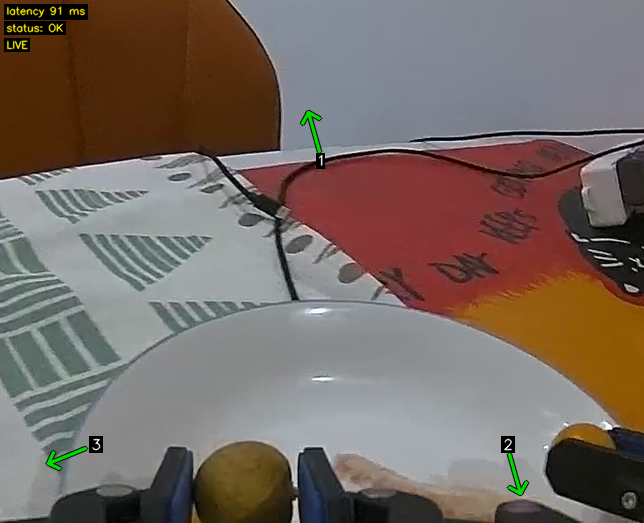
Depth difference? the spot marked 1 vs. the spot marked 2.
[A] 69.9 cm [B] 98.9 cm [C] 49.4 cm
B
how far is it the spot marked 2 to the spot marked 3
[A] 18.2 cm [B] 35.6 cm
A
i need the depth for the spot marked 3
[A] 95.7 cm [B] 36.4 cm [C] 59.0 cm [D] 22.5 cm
D
